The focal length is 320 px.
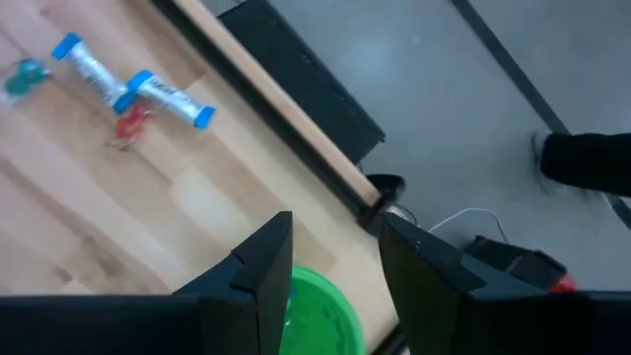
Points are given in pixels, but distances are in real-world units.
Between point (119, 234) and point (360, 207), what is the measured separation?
0.279 metres

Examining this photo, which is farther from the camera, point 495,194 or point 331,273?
point 495,194

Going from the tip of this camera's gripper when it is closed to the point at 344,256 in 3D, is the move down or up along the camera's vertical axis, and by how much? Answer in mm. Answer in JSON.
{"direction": "down", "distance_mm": 84}

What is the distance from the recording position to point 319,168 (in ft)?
1.285

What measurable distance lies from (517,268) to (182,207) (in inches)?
43.70

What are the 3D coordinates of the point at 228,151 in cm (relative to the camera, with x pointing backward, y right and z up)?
(-38.2, -10.1, 2.8)

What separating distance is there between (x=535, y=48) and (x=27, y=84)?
5.967ft

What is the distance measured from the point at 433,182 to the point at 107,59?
123.4 cm

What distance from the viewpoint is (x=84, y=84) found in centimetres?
35.4

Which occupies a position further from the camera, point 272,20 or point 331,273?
point 272,20

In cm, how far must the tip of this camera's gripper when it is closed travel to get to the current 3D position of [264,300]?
4.7

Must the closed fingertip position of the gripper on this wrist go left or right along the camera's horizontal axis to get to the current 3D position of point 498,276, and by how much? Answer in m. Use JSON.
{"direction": "right", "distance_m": 0.026}

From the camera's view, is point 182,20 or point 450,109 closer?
point 182,20

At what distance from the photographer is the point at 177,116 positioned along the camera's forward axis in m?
0.372

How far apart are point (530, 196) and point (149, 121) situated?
1603 millimetres

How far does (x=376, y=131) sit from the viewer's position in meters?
0.782

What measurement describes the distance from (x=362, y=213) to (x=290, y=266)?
1.005 ft

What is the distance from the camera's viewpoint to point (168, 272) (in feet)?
1.206

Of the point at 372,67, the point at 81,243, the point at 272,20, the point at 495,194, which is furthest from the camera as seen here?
the point at 495,194

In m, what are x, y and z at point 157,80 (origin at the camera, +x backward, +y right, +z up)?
(-0.361, -0.176, 0.107)

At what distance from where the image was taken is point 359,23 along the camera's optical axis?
4.241ft

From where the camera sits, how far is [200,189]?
0.376 metres

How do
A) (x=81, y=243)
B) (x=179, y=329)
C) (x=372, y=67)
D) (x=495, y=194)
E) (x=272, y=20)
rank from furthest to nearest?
1. (x=495, y=194)
2. (x=372, y=67)
3. (x=272, y=20)
4. (x=81, y=243)
5. (x=179, y=329)

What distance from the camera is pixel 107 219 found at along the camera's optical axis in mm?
357

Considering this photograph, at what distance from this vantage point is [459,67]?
138.2cm

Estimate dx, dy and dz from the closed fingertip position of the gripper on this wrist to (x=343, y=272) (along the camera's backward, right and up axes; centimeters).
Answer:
(-29.7, 2.7, -10.4)

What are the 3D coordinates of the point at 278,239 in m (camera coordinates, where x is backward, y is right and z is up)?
(-0.084, -0.009, -0.017)
